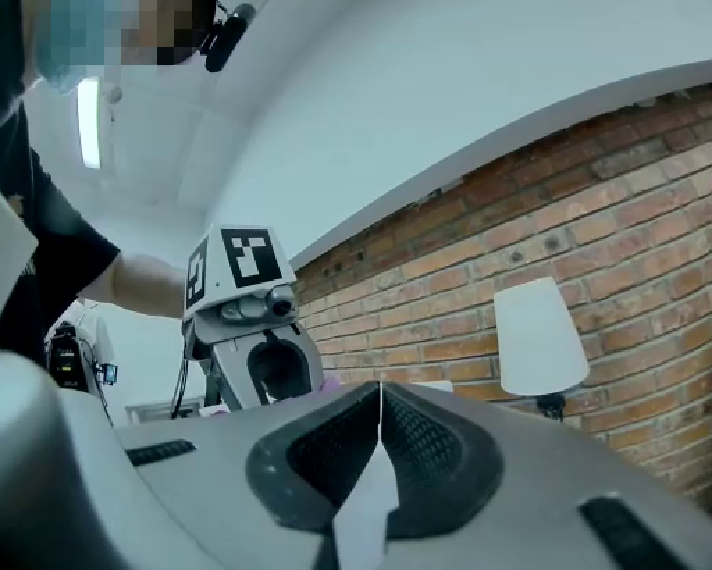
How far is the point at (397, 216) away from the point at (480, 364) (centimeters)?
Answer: 48 cm.
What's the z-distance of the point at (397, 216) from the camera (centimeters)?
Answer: 63 cm.
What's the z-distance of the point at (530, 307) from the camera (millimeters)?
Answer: 264 mm.
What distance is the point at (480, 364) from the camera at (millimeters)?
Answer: 433 mm.
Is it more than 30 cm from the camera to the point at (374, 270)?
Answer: Yes.
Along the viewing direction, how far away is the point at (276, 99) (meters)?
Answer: 1.20 m.
